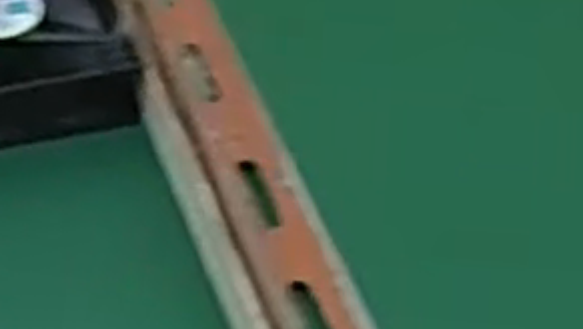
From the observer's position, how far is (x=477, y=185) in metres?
0.59

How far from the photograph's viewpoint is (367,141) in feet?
1.93

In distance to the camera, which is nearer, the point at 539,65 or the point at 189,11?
the point at 189,11

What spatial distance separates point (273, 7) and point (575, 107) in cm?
13.0

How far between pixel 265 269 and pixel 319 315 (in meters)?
0.02

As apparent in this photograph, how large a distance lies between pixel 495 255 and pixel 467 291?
0.02 metres

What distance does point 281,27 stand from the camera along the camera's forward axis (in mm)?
585

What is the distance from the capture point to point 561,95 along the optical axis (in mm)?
596

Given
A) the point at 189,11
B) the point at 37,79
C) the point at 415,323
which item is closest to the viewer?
the point at 37,79

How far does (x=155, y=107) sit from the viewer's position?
44.5cm

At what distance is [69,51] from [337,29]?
0.16 m

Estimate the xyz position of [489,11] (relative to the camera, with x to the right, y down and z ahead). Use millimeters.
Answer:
(81, -63, 601)

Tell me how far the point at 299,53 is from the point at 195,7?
3.47 inches

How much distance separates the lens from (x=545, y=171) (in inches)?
23.23

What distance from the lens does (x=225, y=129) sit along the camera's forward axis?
45.9cm

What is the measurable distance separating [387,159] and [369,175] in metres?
0.01

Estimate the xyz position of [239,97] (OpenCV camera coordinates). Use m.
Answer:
(-0.017, -0.022, 0.472)

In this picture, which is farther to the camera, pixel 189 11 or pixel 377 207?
pixel 377 207

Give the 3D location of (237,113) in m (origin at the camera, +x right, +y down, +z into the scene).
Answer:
(-0.018, -0.017, 0.466)

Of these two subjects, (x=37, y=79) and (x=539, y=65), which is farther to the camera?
(x=539, y=65)

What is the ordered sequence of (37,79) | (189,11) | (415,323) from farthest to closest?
(415,323) → (189,11) → (37,79)

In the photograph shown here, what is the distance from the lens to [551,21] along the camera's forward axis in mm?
599

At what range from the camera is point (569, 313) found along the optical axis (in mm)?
577
